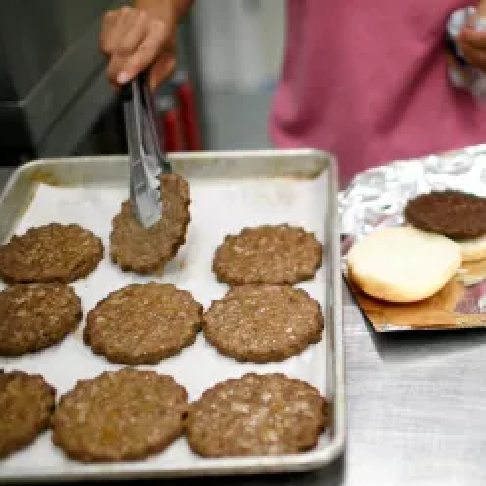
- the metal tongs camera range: 1099 millimeters
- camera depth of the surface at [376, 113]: 1267 millimeters
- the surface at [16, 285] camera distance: 1075 millimeters
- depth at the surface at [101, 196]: 1193 millimeters
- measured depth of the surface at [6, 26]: 1169 millimeters
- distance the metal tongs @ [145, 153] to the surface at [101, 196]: 117 millimeters
